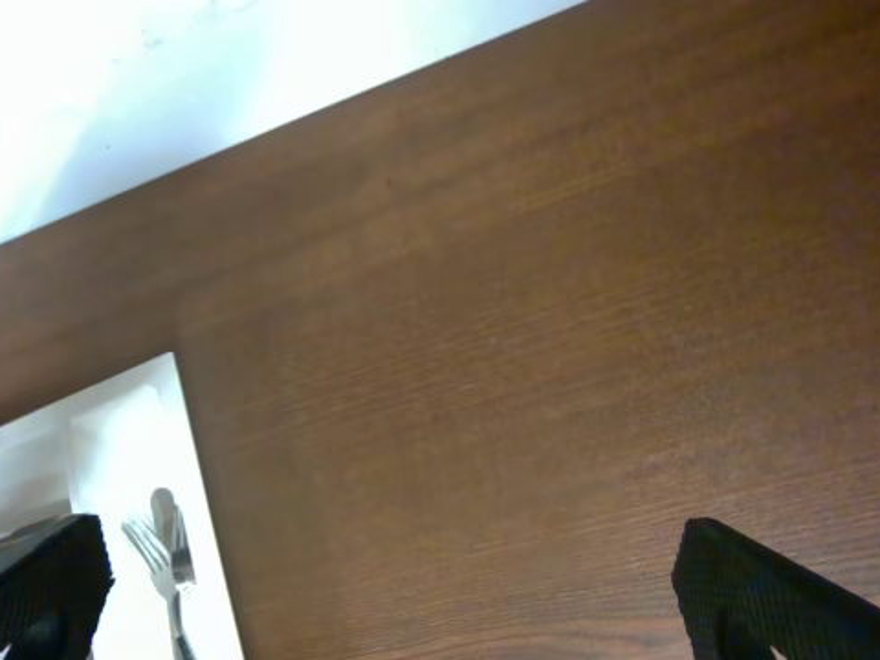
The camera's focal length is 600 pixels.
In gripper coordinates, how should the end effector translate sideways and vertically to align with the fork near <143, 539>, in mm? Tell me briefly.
It's 169 millimetres to the left and 233 millimetres down.
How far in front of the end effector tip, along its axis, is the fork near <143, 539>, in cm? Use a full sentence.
The forward distance from the fingertips along the approach axis to the fork near <143, 539> is 24 centimetres.
